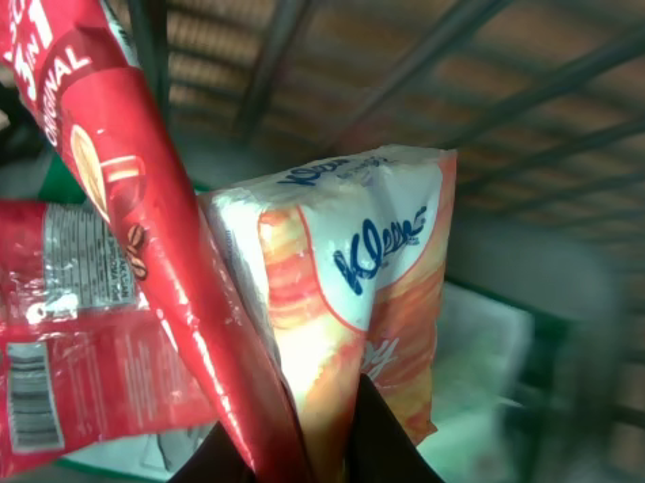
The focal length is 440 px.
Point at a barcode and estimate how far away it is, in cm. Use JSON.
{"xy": [34, 426], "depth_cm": 16.7}
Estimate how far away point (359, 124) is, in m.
0.17
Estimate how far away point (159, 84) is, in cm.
16.0
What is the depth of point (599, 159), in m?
0.16
